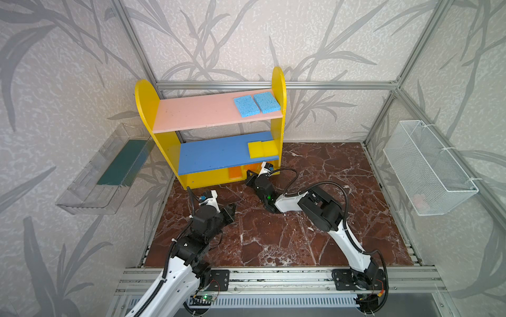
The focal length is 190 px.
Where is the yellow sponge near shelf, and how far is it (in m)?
(270, 149), 0.974 m
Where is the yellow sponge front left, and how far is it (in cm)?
(256, 150), 96.7 cm
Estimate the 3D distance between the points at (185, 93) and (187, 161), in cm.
36.2
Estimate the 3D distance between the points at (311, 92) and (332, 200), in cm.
62.9
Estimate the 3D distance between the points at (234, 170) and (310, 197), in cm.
54.2
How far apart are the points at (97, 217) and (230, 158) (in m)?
0.537
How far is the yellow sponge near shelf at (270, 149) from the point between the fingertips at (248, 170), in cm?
15.9
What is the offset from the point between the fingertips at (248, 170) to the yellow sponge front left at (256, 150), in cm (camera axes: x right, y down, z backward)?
4.4, -10.0, 2.7
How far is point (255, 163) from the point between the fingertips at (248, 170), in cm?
5.9
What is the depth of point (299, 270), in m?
0.790
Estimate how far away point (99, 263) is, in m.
0.668
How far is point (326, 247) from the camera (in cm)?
83.5
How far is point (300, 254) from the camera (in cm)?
82.0
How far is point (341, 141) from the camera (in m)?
1.257
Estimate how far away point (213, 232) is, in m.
0.639
